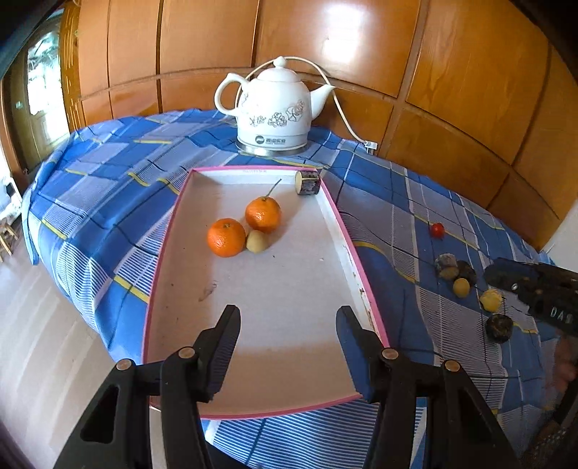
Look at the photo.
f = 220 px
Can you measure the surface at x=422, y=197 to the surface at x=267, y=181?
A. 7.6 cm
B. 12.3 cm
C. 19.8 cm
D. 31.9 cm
D.

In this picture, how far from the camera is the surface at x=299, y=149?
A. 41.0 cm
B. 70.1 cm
A.

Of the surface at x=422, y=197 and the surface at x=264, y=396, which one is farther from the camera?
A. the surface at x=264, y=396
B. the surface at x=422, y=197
B.

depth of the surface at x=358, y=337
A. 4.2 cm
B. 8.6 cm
B.

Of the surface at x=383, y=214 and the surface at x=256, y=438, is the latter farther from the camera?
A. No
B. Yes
A.

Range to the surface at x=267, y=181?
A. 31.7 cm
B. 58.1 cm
A.

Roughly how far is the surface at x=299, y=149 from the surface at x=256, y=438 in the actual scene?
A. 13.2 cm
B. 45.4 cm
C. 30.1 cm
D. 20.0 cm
B.

